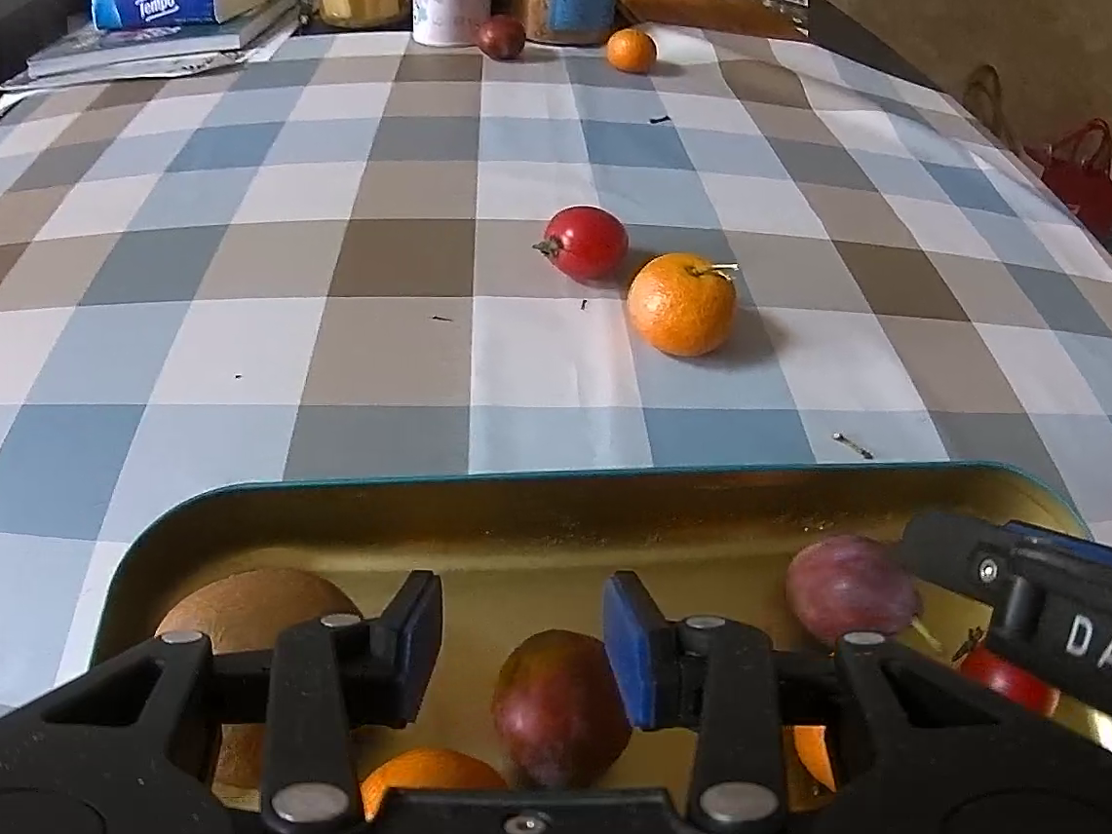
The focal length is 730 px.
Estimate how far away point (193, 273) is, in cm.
31.1
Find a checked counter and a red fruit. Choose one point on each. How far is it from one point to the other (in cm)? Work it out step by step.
Checked counter: pixel (229, 270), depth ≈ 31.3 cm
Red fruit: pixel (588, 244), depth ≈ 30.1 cm
Gap across the image ≈ 16.4 cm
Depth gap = 31.3 - 30.1 = 1.2 cm
Straight-line distance = sqrt(gap across the image^2 + depth gap^2) = sqrt(16.4^2 + 1.2^2) = 16.4 cm
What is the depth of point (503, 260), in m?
0.325
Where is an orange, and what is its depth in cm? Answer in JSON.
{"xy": [680, 302], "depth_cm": 26.5}
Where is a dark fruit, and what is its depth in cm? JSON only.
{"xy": [501, 38], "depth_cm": 49.1}
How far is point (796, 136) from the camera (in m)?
0.453
